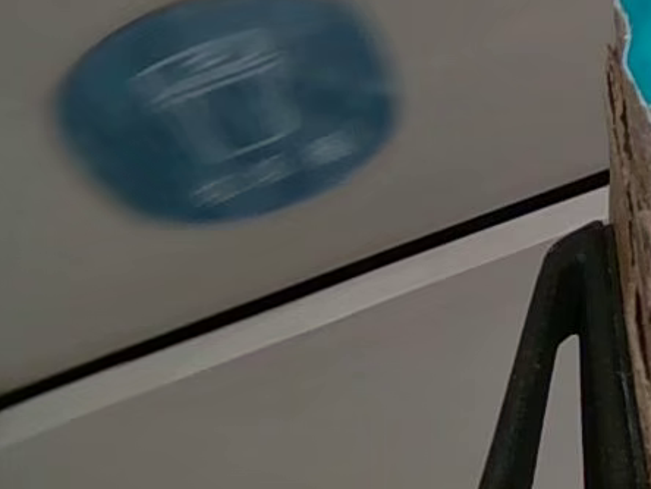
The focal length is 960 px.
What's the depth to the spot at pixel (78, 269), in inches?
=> approx. 14.4 in
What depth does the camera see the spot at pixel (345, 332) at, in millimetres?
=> approx. 405 mm
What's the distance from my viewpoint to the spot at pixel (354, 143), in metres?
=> approx. 0.347 m
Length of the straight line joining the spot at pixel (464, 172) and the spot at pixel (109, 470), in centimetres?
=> approx. 20.7 cm
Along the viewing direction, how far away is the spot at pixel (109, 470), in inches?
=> approx. 17.5 in
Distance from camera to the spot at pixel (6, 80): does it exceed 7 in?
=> yes
